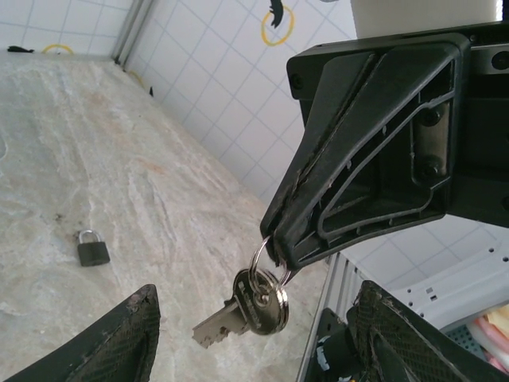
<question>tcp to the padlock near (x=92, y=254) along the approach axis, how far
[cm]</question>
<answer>Roughly 23.1 centimetres.</answer>
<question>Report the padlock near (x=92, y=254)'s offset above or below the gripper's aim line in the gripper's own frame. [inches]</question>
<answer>Down: 6.6 inches.</answer>
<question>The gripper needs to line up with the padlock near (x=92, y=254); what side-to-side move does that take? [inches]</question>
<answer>Left: 7.9 inches.</answer>
